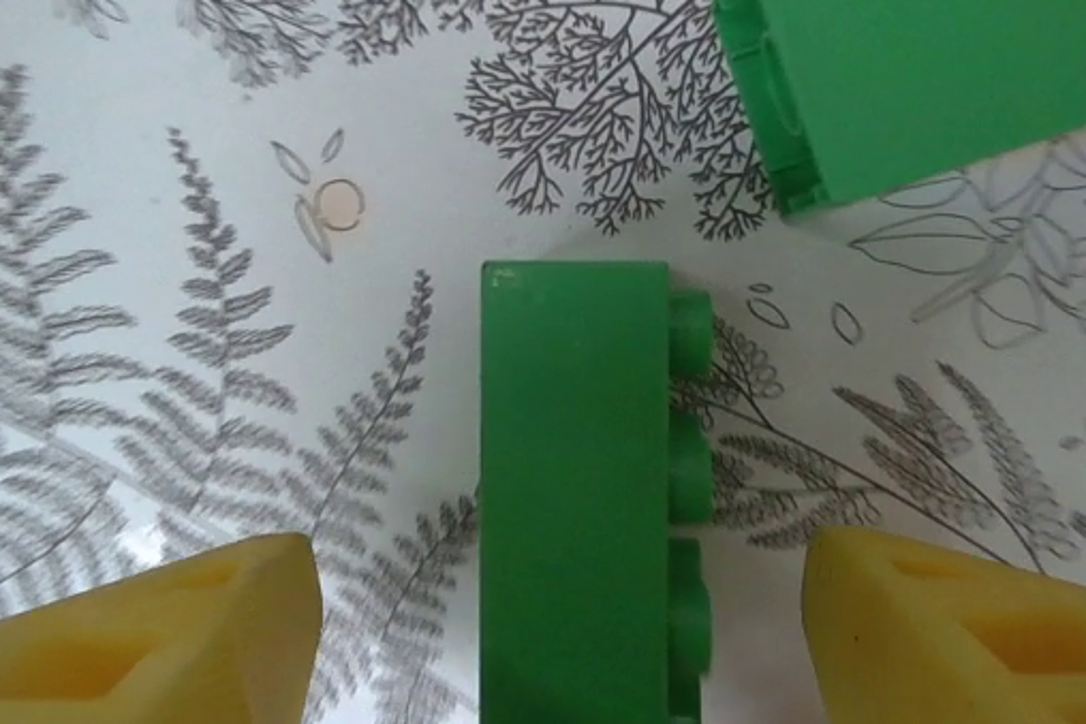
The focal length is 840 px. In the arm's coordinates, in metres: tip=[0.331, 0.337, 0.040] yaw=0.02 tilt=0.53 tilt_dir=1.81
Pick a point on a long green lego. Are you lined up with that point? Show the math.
Long green lego: at (588, 509)
Spot straight below the gripper: (562, 569)
Gap right in the picture ≈ 0.003 m
Gap up in the picture ≈ 0.009 m
Picture right, in the arm's axes = (cos(yaw), sin(yaw)) = (cos(0.02), sin(0.02)) = (1.000, 0.020)
Picture up, in the arm's axes = (-sin(yaw), cos(yaw)) = (-0.020, 1.000)
Move = gap right · picture right + gap up · picture up = 0.003 · (1.000, 0.020) + 0.009 · (-0.020, 1.000) = (0.003, 0.009) m
Goal = tip + move = (0.331, 0.337) + (0.003, 0.009) = (0.334, 0.346) m
Distance to move = √(0.003² + 0.009²) = 0.009 m
Lined up (within 0.02 m)? 0.009 < 0.02, so yes
